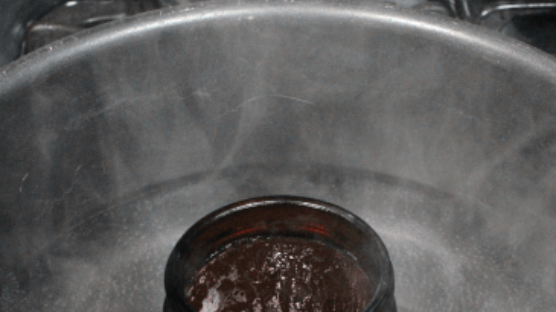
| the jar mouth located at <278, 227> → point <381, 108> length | 9 cm. |
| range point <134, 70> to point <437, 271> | 15 cm. |
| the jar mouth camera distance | 56 cm. |
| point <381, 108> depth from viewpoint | 62 cm. |
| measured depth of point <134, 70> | 60 cm. |
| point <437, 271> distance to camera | 65 cm. |
